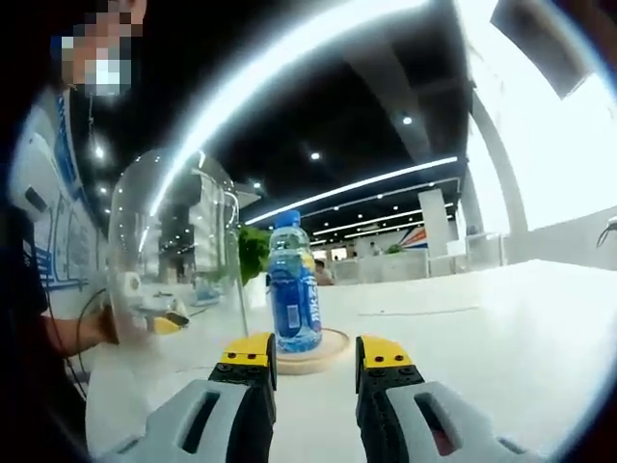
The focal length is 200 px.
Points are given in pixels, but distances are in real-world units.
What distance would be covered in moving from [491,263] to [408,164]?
108.16 inches

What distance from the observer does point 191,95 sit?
1.60 meters

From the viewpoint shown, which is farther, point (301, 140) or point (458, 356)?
point (301, 140)

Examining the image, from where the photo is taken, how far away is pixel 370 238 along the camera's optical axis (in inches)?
206.35

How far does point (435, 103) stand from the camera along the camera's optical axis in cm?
211.2

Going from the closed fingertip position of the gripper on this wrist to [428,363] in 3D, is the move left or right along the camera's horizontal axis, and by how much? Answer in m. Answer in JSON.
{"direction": "right", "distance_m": 0.124}

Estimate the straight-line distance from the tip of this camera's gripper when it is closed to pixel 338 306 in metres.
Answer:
0.55

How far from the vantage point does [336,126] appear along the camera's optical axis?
2663 millimetres

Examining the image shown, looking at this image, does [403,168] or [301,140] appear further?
[403,168]

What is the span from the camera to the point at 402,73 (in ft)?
5.61

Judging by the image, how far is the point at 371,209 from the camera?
5370 millimetres

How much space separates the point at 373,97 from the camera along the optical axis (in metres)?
2.13

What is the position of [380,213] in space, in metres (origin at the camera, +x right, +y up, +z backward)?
(1.711, 0.659, -5.337)

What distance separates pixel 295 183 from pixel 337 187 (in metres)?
0.92

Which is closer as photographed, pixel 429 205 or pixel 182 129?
pixel 182 129

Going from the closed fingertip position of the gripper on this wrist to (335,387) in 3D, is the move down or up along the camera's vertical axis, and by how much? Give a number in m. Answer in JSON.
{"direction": "down", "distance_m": 0.107}

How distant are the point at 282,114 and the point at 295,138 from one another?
0.53 m

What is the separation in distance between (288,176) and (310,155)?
0.71 metres

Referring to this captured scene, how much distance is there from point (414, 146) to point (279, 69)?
8.537 ft

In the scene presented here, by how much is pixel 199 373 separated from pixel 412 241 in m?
5.54

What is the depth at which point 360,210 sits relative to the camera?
5.39m

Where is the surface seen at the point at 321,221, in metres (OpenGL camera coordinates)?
(0.115, 0.441, -5.430)

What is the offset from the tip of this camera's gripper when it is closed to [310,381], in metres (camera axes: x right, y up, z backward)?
(-0.019, -0.113, -0.069)

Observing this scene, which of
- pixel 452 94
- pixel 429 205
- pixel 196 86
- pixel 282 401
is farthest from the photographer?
pixel 429 205

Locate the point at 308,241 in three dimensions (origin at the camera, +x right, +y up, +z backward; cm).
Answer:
(-1.4, -0.6, -30.6)

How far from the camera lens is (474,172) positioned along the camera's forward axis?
2.96m

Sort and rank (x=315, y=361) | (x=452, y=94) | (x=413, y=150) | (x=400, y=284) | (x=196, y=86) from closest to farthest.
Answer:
(x=315, y=361) → (x=400, y=284) → (x=196, y=86) → (x=452, y=94) → (x=413, y=150)
